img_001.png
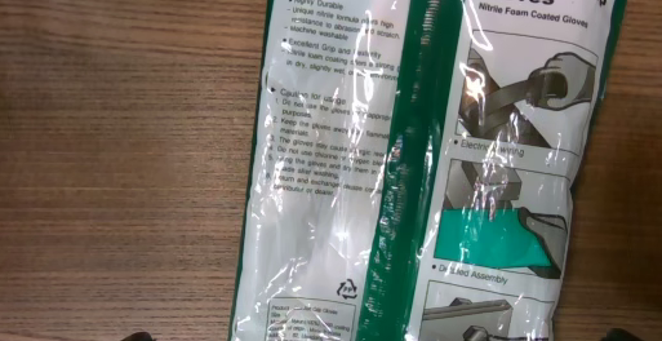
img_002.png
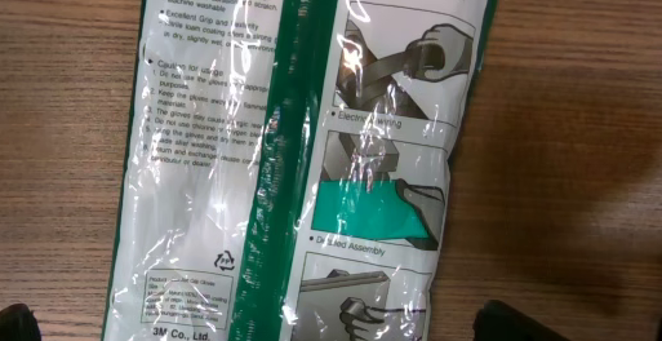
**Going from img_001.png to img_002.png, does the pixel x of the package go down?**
yes

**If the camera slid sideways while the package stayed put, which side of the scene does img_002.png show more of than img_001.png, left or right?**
right

